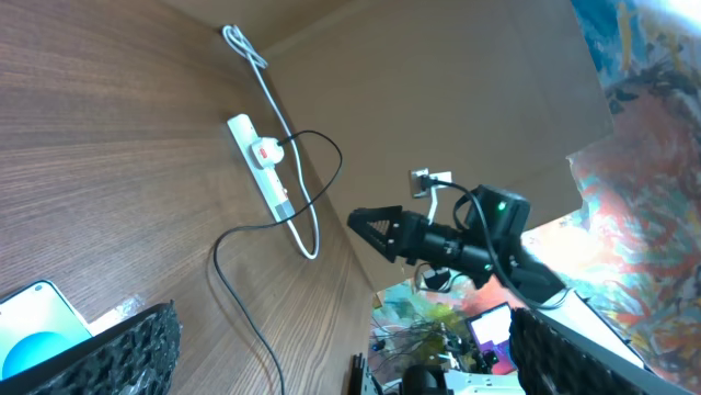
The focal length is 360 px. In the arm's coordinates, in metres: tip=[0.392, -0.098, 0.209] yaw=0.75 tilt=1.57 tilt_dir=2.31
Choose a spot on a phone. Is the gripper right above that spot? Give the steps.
Phone: at (42, 324)
Going straight down, the gripper lands: below the image
Offset right in the image: about -0.006 m
Offset up in the image: about 0.093 m
Image right, in the arm's axes = (cos(yaw), sin(yaw)) = (cos(0.75), sin(0.75)) = (0.732, 0.682)
Image up, in the arm's axes = (-sin(yaw), cos(yaw)) = (-0.682, 0.732)
Move = offset right * image right + offset up * image up = -0.006 * (0.732, 0.682) + 0.093 * (-0.682, 0.732) = (-0.068, 0.064) m
Goal = tip + move = (0.392, -0.098) + (-0.068, 0.064) = (0.324, -0.034) m
Distance to move = sqrt((-0.068)^2 + 0.064^2) = 0.093 m
Lined up (within 0.02 m)? 0.093 >= 0.02, so no
